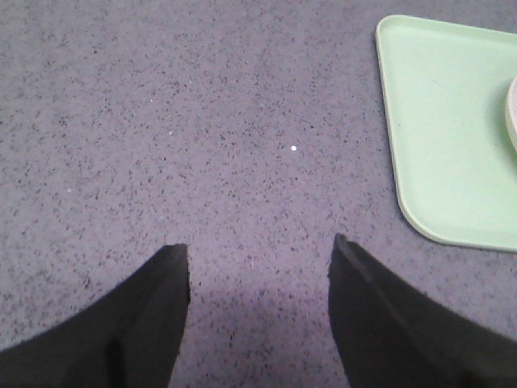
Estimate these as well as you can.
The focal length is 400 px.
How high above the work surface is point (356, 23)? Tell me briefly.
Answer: Its height is 0.0 inches.
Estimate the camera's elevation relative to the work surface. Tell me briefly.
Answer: It's 10.1 inches up.
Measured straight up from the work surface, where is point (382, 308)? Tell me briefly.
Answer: Its height is 6.9 inches.
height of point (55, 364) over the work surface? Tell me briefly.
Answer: It's 7.3 inches up.
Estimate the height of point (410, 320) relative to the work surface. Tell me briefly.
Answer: It's 7.2 inches up.
